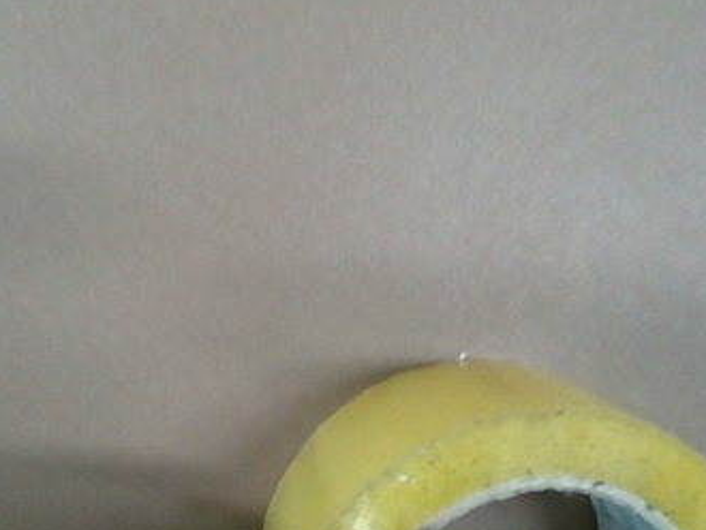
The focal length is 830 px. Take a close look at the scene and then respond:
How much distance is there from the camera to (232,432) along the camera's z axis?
19.5 centimetres

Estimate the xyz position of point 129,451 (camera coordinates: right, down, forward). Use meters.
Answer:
(-0.052, 0.044, 0.191)

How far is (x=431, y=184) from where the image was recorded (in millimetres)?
199

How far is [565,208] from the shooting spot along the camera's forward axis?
20.5cm

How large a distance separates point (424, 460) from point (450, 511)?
0.44 inches

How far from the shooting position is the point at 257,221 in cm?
19.2

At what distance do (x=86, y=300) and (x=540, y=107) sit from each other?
0.116 meters

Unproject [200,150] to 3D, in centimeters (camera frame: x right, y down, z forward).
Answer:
(-3.5, -2.6, 18.9)

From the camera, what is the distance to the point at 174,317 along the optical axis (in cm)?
19.1

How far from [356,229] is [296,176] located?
1.9 cm

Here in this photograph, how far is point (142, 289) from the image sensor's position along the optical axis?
189 millimetres

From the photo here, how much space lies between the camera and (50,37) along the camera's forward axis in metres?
0.182

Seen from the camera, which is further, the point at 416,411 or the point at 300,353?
the point at 300,353

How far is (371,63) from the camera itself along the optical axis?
0.637ft

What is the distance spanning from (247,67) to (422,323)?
73 mm

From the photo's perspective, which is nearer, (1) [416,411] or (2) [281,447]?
(1) [416,411]
